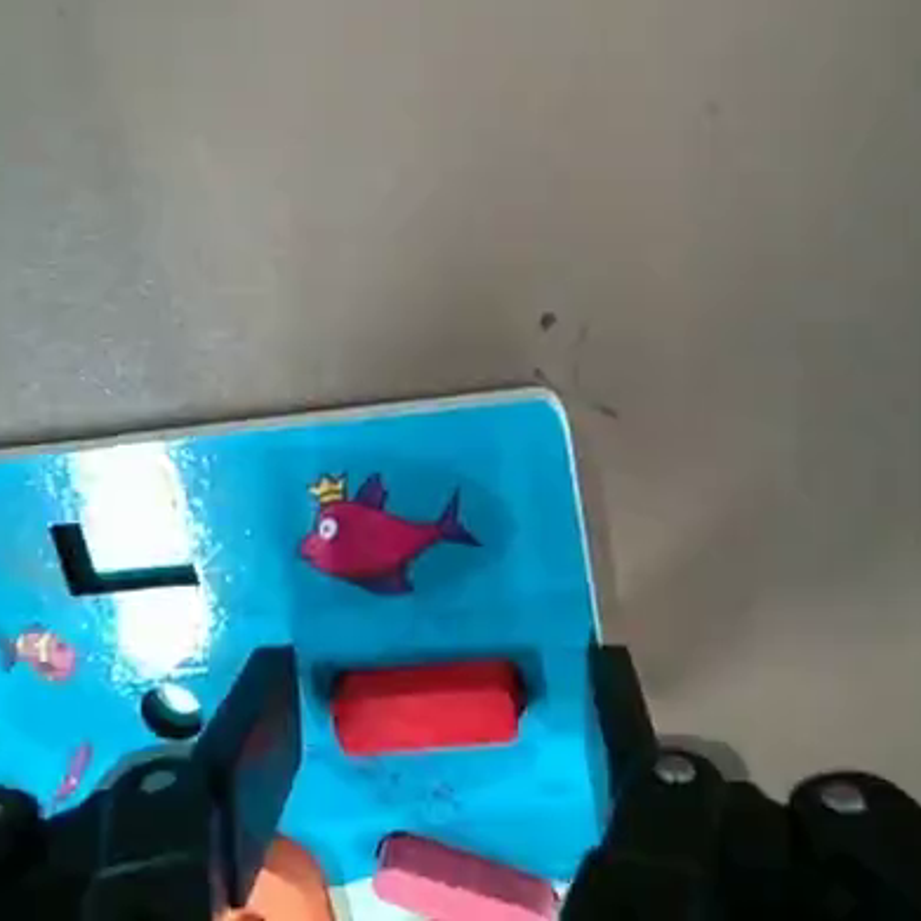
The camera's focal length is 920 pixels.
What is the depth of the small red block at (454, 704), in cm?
16.1
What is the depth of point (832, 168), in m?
0.137
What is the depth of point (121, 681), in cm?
17.2
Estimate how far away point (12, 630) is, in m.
0.171
